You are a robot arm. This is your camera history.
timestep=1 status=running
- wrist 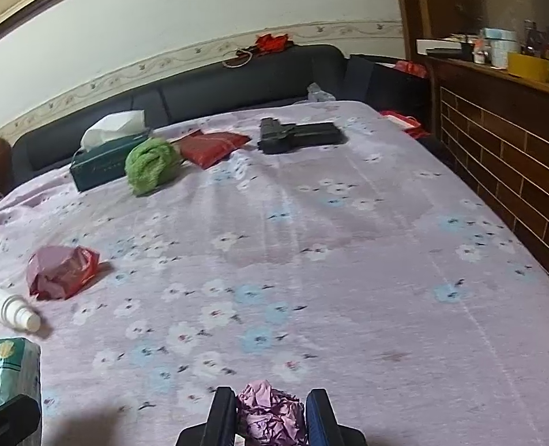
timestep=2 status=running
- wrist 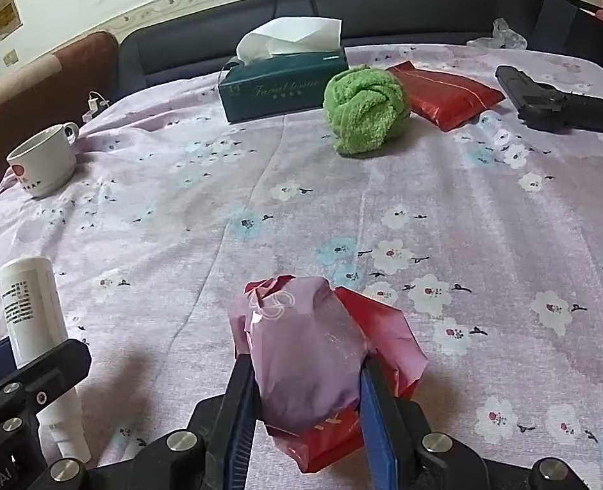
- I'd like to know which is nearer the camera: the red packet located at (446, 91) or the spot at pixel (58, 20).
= red packet located at (446, 91)
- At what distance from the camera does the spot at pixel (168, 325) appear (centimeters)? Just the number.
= 20.6
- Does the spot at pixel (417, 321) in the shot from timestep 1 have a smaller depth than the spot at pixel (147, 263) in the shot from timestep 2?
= yes
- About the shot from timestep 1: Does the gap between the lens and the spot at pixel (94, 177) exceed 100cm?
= no
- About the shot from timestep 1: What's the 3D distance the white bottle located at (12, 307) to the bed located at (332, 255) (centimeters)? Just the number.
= 26.0
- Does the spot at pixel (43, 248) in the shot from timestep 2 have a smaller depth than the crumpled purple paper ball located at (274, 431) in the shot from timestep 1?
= no
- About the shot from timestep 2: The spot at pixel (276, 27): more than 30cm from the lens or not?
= yes
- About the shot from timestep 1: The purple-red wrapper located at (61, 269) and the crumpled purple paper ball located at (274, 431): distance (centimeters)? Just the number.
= 25.0
